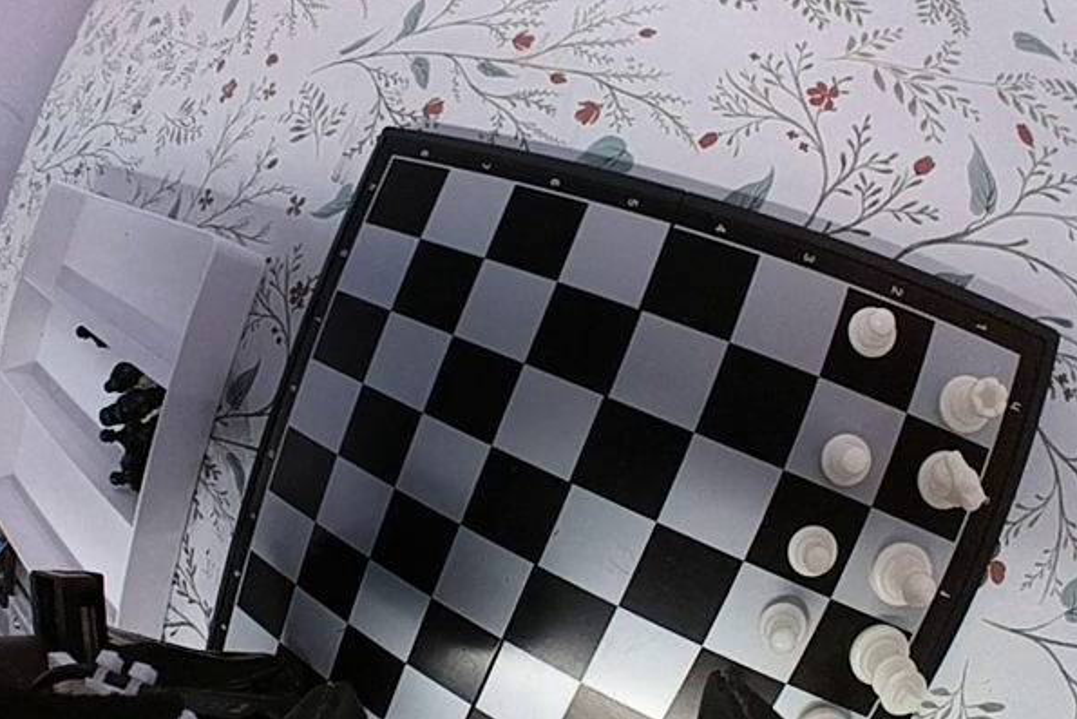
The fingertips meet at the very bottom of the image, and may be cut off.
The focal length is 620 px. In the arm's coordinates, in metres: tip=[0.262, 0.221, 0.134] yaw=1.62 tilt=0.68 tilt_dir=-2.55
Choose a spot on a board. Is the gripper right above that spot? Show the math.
Board: at (571, 439)
Going straight down, the gripper lands at: (653, 593)
Gap right in the image ≈ -0.027 m
Gap up in the image ≈ 0.052 m
Image right, in the arm's axes = (cos(yaw), sin(yaw)) = (cos(1.62), sin(1.62)) = (-0.049, 0.999)
Image up, in the arm's axes = (-sin(yaw), cos(yaw)) = (-0.999, -0.049)
Move = gap right · image right + gap up · image up = -0.027 · (-0.049, 0.999) + 0.052 · (-0.999, -0.049) = (-0.051, -0.030) m
Target = tip + move = (0.262, 0.221) + (-0.051, -0.030) = (0.211, 0.191) m
Length of the move = √((-0.051)² + (-0.030)²) = 0.059 m
Lined up (within 0.02 m)? 0.059 ≥ 0.02, so no
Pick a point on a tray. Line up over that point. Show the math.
Tray: at (120, 276)
Going straight down, the gripper lands at: (653, 593)
Gap right in the image ≈ -0.344 m
Gap up in the image ≈ 0.173 m
Image right, in the arm's axes = (cos(yaw), sin(yaw)) = (cos(1.62), sin(1.62)) = (-0.049, 0.999)
Image up, in the arm's axes = (-sin(yaw), cos(yaw)) = (-0.999, -0.049)
Move = gap right · image right + gap up · image up = -0.344 · (-0.049, 0.999) + 0.173 · (-0.999, -0.049) = (-0.156, -0.352) m
Target = tip + move = (0.262, 0.221) + (-0.156, -0.352) = (0.106, -0.131) m
Length of the move = √((-0.156)² + (-0.352)²) = 0.385 m
Lined up to begin with (within 0.02 m)? 0.385 ≥ 0.02, so no
